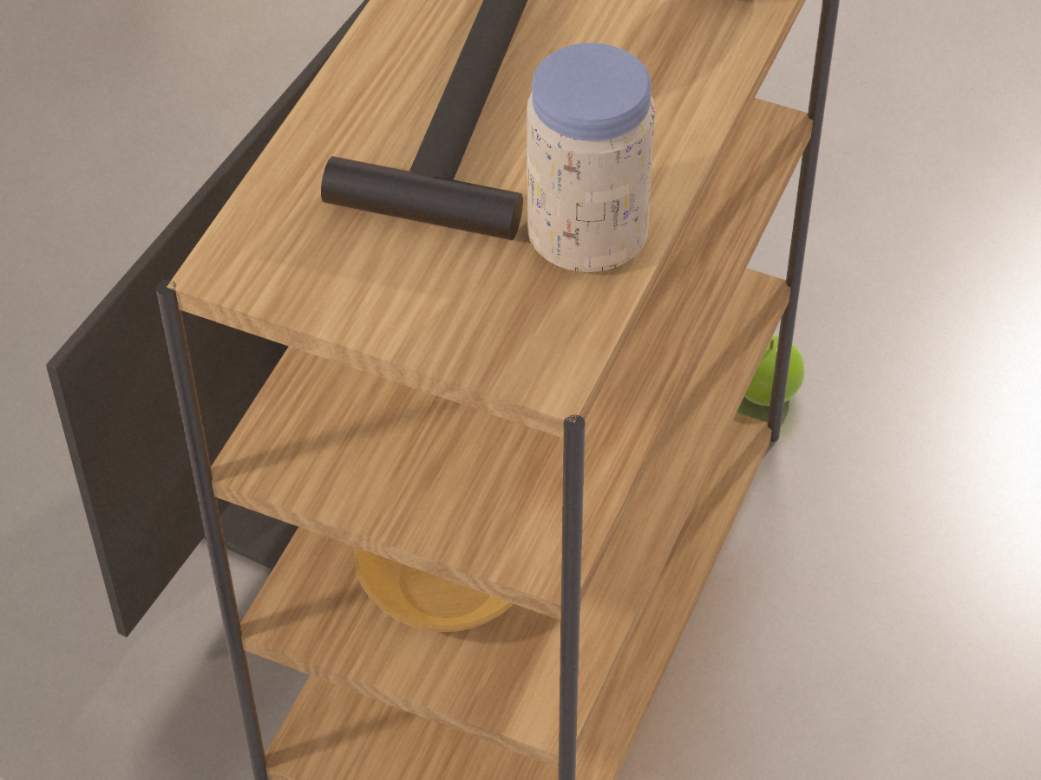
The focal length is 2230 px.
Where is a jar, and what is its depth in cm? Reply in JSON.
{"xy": [589, 157], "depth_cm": 115.1}
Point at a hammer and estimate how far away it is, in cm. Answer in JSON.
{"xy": [442, 147], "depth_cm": 125.4}
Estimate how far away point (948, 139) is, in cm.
205.6
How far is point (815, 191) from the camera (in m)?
2.02
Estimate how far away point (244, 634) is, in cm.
149.4
